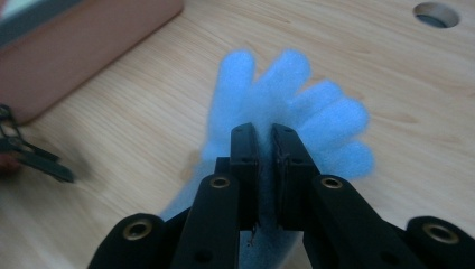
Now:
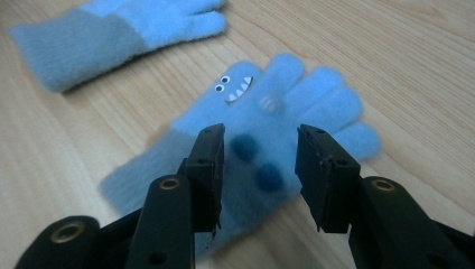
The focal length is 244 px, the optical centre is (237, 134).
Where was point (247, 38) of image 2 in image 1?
hidden
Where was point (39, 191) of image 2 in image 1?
out of view
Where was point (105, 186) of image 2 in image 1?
out of view
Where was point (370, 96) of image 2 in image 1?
hidden
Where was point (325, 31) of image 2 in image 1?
[380, 176]
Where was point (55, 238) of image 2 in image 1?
on the gripper
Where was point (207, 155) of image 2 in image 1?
on the gripper
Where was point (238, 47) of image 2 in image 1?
hidden
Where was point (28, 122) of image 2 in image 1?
out of view
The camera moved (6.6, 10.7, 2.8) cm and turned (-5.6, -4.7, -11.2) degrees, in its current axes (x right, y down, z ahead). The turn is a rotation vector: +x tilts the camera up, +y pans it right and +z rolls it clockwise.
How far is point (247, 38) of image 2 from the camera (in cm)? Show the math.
Match in image 1: hidden, so can't triangulate
Depth ≈ 16.2 cm
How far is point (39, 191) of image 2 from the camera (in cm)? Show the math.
Match in image 1: out of view, so can't triangulate
Depth ≈ 12.5 cm
